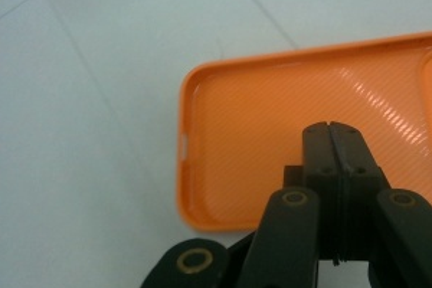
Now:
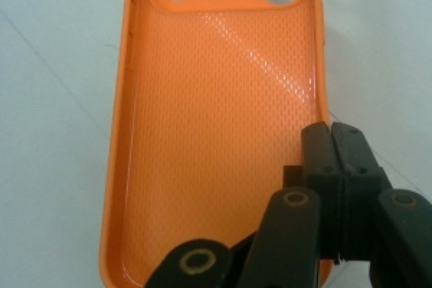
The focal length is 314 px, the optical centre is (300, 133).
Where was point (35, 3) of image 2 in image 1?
[111, 35]
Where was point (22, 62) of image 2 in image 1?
[87, 107]
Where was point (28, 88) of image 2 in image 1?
[90, 142]
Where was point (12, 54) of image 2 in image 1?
[78, 94]
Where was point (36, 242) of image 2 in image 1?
out of view
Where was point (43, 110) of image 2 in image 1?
[105, 174]
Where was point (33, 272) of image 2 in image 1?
out of view
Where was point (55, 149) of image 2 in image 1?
[114, 229]
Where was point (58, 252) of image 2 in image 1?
out of view
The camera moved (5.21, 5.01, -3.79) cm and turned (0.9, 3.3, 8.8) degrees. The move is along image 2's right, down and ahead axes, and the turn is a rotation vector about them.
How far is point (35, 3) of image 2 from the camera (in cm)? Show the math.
Match in image 1: (111, 35)
Lens distortion: small
With the camera's turn undone = (111, 35) rotated by (-0.9, -3.3, -8.8) degrees = (73, 69)
Disparity in y = 69 - 3 = 66 px
Pixels from centre = 69 - 133 = -64 px
Depth = (focal length × move down - pixels from centre × move ahead) / disparity = (314 × 5.01 - (-64) × (-3.79)) / 66 = (1573.14 - 242.56) / 66 = 1330.58 / 66 = 20.2 cm
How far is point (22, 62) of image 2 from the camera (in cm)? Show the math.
Match in image 1: (87, 107)
Lens distortion: small
With the camera's turn undone = (87, 107) rotated by (-0.9, -3.3, -8.8) degrees = (58, 147)
Disparity in y = 147 - 62 = 85 px
Pixels from centre = 147 - 133 = 14 px
Depth = (focal length × move down - pixels from centre × move ahead) / disparity = (314 × 5.01 - 14 × (-3.79)) / 85 = (1573.14 - (-53.06)) / 85 = 1626.2 / 85 = 19.1 cm
